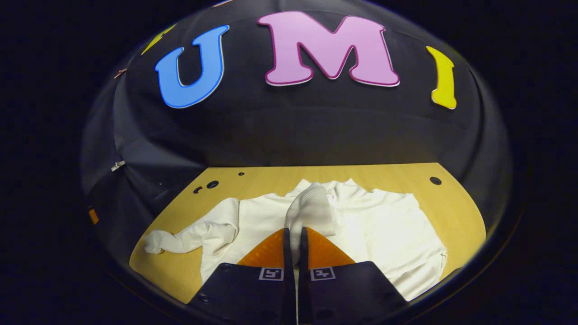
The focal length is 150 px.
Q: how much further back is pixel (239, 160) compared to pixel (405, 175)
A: 15.6 cm, approximately.
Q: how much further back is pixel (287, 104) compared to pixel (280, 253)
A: 28.1 cm, approximately.
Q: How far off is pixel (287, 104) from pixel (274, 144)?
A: My estimate is 16.5 cm.
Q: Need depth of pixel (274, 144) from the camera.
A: I'd say 48.4 cm.
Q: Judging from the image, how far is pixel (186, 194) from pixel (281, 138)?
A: Estimated: 45.8 cm.
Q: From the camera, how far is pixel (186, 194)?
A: The depth is 46.9 cm.
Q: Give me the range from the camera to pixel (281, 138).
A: It's roughly 46.1 cm from the lens.
